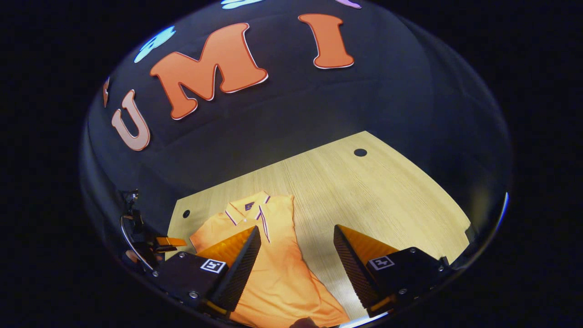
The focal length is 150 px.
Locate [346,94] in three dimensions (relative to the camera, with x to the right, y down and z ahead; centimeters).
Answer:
(20.6, -31.5, 46.9)

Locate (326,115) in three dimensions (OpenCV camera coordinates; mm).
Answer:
(131, -231, 523)

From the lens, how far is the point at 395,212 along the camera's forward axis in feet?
0.97

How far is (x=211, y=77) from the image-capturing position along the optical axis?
0.30 metres

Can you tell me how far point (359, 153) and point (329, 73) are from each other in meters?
0.36

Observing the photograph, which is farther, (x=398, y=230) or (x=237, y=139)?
(x=237, y=139)

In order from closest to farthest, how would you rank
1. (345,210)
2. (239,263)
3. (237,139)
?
(239,263), (345,210), (237,139)

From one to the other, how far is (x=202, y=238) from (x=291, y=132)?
55.6 centimetres

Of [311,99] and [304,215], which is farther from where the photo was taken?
[311,99]

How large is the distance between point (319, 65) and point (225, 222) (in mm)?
676

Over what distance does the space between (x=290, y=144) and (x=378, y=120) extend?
439 millimetres

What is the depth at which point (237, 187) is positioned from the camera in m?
0.58

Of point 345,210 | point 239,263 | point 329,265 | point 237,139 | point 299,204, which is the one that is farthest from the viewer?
point 237,139

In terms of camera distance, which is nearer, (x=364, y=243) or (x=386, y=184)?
(x=364, y=243)

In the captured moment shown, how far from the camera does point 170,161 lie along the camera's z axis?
1.528 ft

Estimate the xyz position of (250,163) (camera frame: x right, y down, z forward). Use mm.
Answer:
(-179, -19, 603)

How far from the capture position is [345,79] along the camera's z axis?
1.370 ft

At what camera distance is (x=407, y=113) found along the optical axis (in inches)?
21.16

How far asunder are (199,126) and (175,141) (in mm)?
129

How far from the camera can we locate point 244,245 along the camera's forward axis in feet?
0.34

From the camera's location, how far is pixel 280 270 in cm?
25.7

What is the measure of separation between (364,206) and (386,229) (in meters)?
0.10

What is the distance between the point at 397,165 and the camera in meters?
0.42
